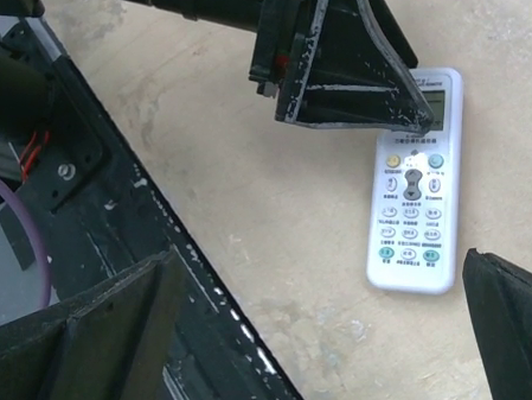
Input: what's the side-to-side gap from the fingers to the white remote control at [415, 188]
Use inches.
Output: right: 2.0 in
